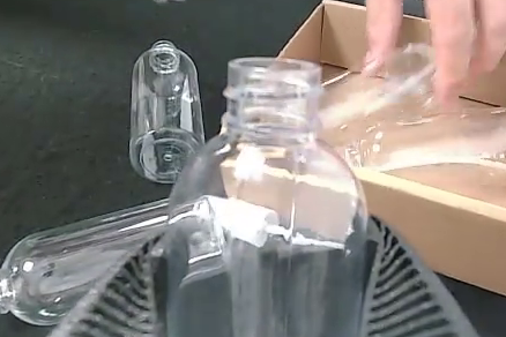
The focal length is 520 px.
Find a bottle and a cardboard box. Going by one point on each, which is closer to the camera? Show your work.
Bottle: pixel (168, 130), depth ≈ 31.3 cm
Cardboard box: pixel (483, 241), depth ≈ 24.2 cm
Comparison: 24.2 < 31.3
Answer: cardboard box
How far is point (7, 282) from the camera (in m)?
0.243
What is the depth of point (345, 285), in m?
0.128
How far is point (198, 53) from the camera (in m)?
0.396
